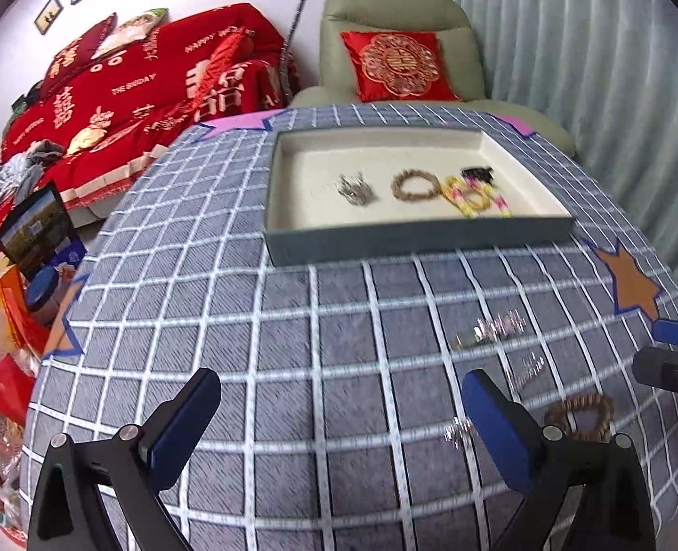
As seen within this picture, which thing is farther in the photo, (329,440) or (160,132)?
(160,132)

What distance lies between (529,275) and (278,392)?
0.21 meters

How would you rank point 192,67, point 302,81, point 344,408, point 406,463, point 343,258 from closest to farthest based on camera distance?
1. point 406,463
2. point 344,408
3. point 343,258
4. point 192,67
5. point 302,81

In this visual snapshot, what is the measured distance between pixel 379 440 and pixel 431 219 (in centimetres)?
14.8

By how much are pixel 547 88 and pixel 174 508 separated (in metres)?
1.47

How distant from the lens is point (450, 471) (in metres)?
0.12

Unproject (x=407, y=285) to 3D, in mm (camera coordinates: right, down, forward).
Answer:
(49, 7, 203)

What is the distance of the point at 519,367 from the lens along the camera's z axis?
0.508ft

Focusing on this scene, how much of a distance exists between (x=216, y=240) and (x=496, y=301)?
0.24m

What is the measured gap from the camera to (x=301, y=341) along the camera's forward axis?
0.577 ft

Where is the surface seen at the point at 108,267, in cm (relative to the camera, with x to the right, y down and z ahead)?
(-23.4, -1.1, 22.8)

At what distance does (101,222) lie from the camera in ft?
3.63

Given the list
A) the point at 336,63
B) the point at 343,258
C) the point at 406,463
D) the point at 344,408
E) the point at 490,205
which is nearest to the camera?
the point at 406,463

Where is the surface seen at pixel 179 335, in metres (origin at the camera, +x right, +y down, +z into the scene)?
(-0.113, 0.041, 0.179)

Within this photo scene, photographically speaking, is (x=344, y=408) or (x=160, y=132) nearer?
(x=344, y=408)

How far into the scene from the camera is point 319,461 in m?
0.13

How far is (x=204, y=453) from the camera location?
12.7 cm

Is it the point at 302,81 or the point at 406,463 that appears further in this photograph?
the point at 302,81

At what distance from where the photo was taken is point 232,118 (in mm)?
511

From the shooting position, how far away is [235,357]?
0.17 m

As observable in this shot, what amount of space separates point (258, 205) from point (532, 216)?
256 millimetres

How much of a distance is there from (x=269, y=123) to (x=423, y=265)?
409 millimetres

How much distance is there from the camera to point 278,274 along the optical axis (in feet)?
0.70
